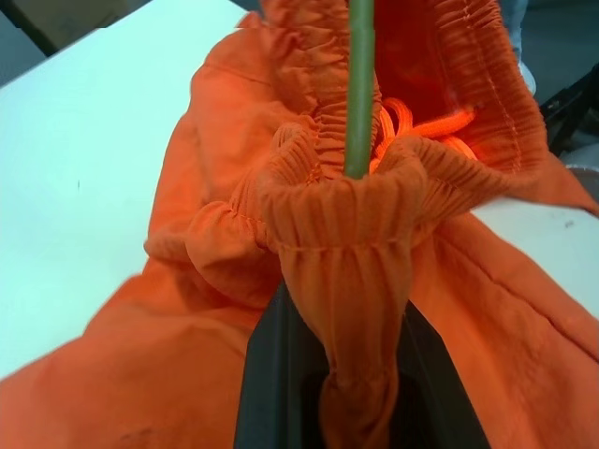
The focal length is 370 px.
How far away does point (356,371) sit from the point where this was shot? I need it in centimetres.
6.0

How far is it from point (253,340) over to point (562,312)? I need it in centimetres.
8.8

Point (562,312) — depth? I need it in centimetres.
10.1

Could you estimate how far point (228,154) is from the camera? I need it in centimetres.
11.9

